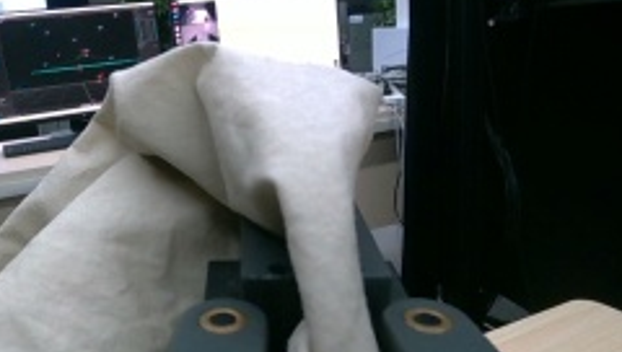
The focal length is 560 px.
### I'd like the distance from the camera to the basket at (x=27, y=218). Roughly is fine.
I can't spot any basket.

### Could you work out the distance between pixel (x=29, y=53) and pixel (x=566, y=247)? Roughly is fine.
About 1.7 meters apart.

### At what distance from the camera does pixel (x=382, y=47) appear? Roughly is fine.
Somewhere near 2.8 meters.

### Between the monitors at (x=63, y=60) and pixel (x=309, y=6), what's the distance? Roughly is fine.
roughly 0.9 meters

